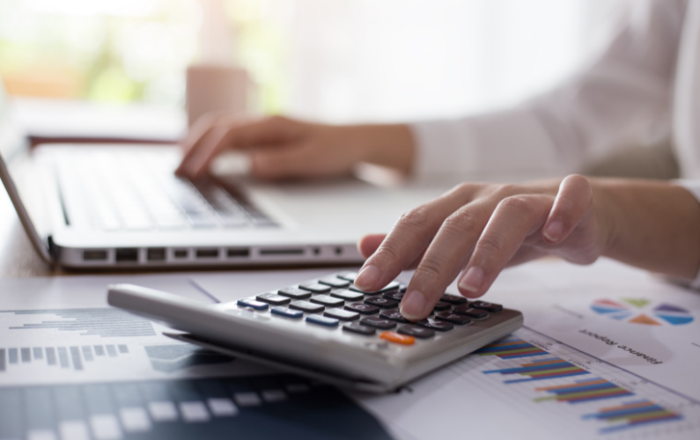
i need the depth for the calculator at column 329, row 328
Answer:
Approximately 364 mm.
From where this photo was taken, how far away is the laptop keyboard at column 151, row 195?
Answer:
Approximately 637 mm.
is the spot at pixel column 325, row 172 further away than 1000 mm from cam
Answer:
No.
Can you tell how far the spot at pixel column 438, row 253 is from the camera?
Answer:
Approximately 408 mm.
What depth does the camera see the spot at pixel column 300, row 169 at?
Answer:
Approximately 792 mm.
